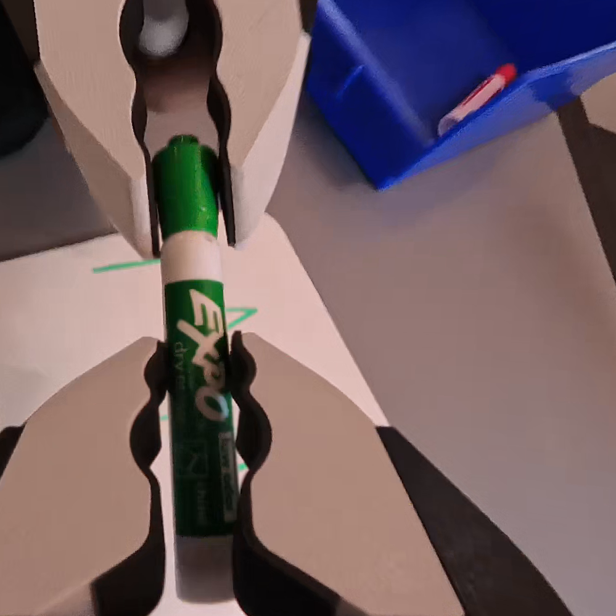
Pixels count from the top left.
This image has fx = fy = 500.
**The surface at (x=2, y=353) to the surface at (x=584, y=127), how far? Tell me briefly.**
Just about 56.3 cm.

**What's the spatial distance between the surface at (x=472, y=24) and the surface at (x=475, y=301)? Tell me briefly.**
Just about 30.5 cm.

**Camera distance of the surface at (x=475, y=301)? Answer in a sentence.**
I'd estimate 36.3 cm.

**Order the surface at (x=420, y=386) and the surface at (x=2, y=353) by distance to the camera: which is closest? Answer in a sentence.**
The nearer one is the surface at (x=2, y=353).

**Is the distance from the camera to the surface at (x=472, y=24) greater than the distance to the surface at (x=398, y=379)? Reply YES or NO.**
YES

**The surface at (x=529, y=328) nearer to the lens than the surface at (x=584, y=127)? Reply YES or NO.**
YES

